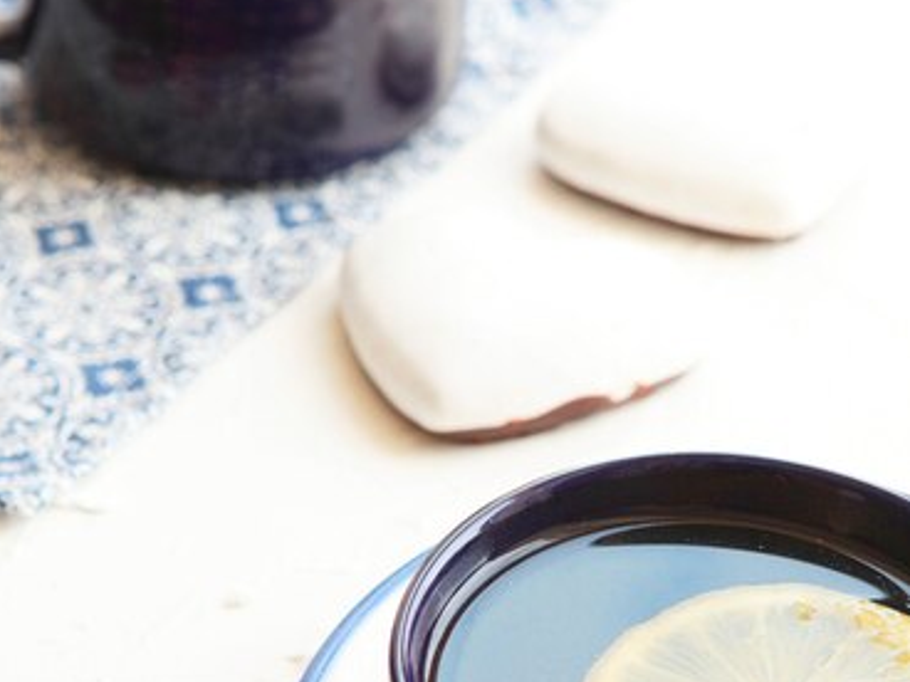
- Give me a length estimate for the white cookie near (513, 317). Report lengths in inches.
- 3.3 inches
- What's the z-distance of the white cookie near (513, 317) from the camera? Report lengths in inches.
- 28.9 inches
